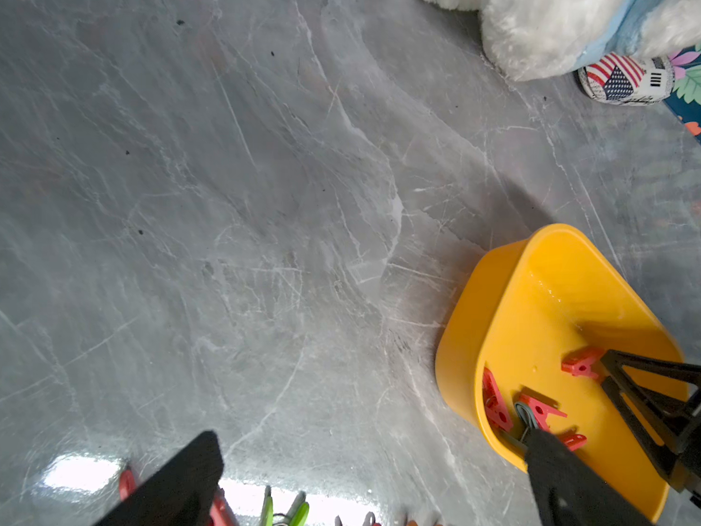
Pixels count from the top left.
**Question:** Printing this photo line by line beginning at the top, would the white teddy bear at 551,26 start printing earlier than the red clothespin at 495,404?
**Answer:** yes

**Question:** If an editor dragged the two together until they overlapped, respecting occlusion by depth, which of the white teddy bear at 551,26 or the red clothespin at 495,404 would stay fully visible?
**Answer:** the white teddy bear

